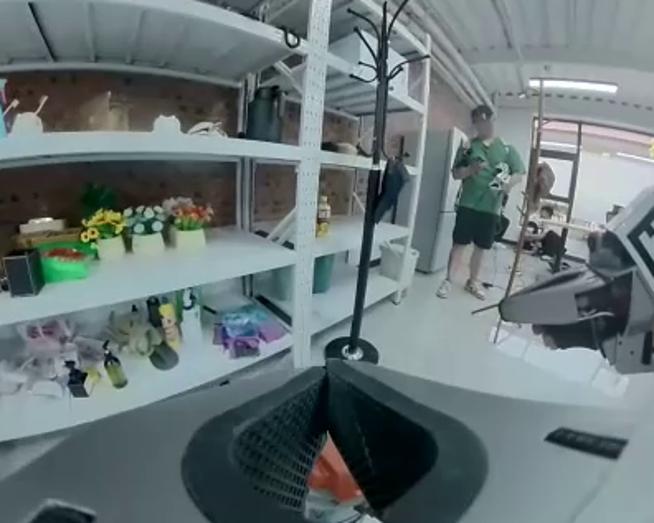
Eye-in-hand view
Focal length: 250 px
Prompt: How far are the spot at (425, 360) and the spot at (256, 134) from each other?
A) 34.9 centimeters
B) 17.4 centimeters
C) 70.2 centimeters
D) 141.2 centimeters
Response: D

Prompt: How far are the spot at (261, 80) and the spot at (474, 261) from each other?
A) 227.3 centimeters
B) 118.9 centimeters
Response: A

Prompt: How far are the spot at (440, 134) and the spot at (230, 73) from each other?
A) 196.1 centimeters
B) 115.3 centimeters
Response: A

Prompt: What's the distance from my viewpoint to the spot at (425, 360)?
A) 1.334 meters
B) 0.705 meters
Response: A

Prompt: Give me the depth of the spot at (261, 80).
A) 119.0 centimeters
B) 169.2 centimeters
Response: A

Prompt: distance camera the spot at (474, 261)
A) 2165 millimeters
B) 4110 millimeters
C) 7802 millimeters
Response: A

